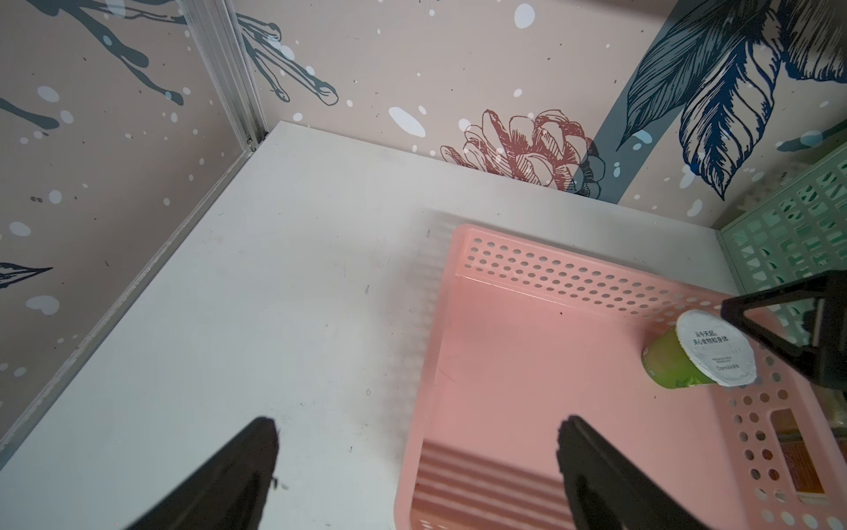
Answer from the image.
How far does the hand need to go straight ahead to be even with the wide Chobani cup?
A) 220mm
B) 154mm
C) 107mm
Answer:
B
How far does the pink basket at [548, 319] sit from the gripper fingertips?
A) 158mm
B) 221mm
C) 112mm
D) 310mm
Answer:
D
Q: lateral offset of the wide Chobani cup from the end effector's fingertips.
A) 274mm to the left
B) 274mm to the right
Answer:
B
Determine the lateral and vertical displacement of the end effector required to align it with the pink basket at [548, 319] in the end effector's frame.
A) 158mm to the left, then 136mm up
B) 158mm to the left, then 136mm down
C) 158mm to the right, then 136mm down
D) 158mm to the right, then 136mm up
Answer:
C
